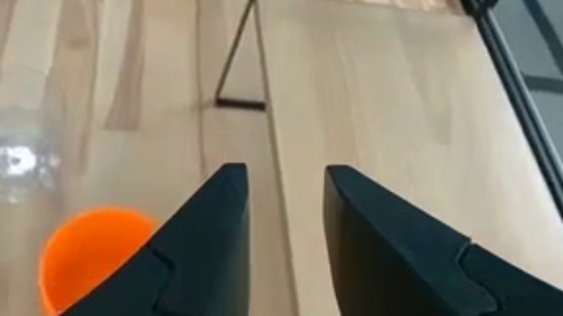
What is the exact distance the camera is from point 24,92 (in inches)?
21.75

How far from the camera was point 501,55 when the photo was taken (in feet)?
2.47

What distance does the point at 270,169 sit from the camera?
0.59 meters

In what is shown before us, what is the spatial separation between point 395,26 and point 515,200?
6.55 inches

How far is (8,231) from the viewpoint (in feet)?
1.58

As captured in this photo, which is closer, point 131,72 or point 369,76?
point 369,76

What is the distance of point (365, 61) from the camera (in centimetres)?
48.3

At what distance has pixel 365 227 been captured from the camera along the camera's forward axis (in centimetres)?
8.9

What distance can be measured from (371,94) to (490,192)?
105 mm

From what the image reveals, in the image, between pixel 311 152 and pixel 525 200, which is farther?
pixel 525 200

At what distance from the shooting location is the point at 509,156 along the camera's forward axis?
472 millimetres

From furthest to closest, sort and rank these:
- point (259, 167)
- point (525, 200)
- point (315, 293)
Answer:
point (259, 167) → point (525, 200) → point (315, 293)

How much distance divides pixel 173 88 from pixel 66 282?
24.1cm

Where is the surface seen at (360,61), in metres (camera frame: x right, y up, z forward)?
(0.059, 0.074, 0.482)

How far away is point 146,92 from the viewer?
1.945 feet

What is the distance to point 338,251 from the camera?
0.10 m

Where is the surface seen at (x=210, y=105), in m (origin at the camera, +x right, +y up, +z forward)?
(-0.069, 0.051, 0.607)

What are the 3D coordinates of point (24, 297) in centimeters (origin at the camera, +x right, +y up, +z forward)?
(-18.6, -10.0, 46.0)

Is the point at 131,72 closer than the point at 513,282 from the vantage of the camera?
No

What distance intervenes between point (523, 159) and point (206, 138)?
26.8 centimetres

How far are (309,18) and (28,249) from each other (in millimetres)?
279

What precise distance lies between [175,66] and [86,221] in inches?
9.69

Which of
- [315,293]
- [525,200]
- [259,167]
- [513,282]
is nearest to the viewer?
[513,282]
